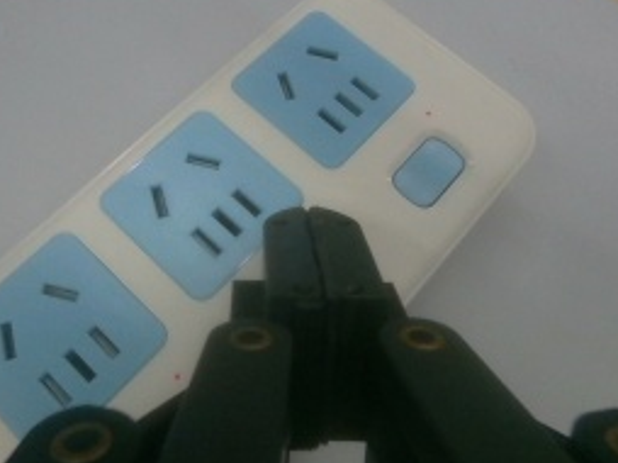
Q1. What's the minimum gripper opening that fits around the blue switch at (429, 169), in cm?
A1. Roughly 1.1 cm

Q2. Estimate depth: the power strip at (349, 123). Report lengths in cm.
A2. Roughly 12.7 cm

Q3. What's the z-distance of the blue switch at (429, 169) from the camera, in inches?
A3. Roughly 4.9 in

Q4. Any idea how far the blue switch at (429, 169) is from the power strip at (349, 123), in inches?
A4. Roughly 0.9 in

